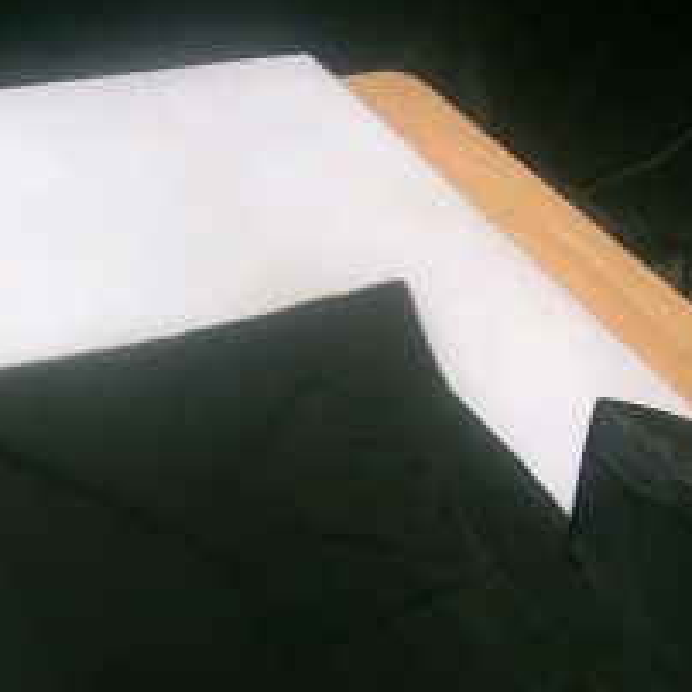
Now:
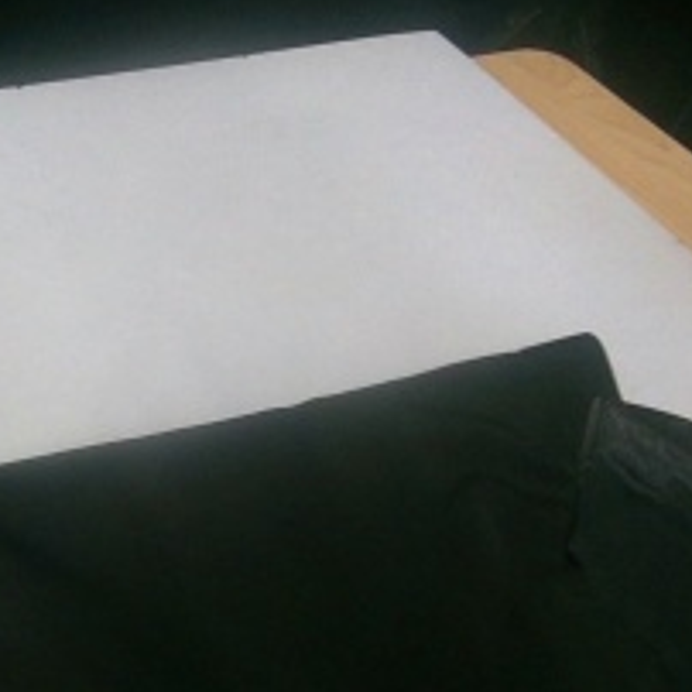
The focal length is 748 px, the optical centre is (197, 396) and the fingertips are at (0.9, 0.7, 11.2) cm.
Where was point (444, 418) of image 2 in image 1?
[289, 342]
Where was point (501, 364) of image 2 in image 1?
[333, 304]
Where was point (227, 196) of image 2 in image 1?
[126, 182]
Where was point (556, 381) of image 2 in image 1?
[376, 317]
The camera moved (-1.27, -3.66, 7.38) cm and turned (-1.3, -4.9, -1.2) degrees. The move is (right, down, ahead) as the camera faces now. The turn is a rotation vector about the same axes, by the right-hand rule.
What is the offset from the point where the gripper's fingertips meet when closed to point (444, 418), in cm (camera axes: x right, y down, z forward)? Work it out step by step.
Same point in image 1: (289, 342)
Lens distortion: small
Without the rotation = (289, 342) rotated by (1.3, 4.9, 1.2) degrees = (356, 327)
Parallax in y = 327 − 418 = -91 px
Pixels from centre = 327 − 396 = -69 px
Depth = (focal length × move down − pixels from centre × move ahead) / parallax = (748 × (-3.66) − (-69) × 7.38) / (-91) = (-2737.68 − (-509.22)) / (-91) = -2228.46 / (-91) = 24.5 cm
Right of the camera = (x − centre x) × depth / focal length = (444 − 197) × 24.5 / 748 = 8.1 cm
Down from the camera = (y − centre y) × depth / focal length = (418 − 396) × 24.5 / 748 = 0.7 cm
From the fingertips = (right, down, depth) − fingertips = (8.1, 0.7, 24.5) − (0.9, 0.7, 11.2) = (7.2, 0.0, 13.3) cm
Would the fingertips close on that exact spot? no
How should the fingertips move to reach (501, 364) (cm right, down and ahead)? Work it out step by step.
Same point in image 1: (333, 304)
Lens distortion: small
Without the rotation = (333, 304) rotated by (1.3, 4.9, 1.2) degrees = (403, 288)
Parallax in x = 403 − 501 = -98 px
Pixels from centre = 403 − 197 = 206 px
Depth = (focal length × move right − pixels from centre × move ahead) / parallax = (748 × (-1.27) − 206 × 7.38) / (-98) = (-949.96 − 1520.28) / (-98) = -2470.24 / (-98) = 25.2 cm
Right of the camera = (x − centre x) × depth / focal length = (501 − 197) × 25.2 / 748 = 10.2 cm
Down from the camera = (y − centre y) × depth / focal length = (364 − 396) × 25.2 / 748 = -1.1 cm
From the fingertips = (right, down, depth) − fingertips = (10.2, -1.1, 25.2) − (0.9, 0.7, 11.2) = (9.3, -1.8, 14.0) cm
Would the fingertips close on that exact spot? no
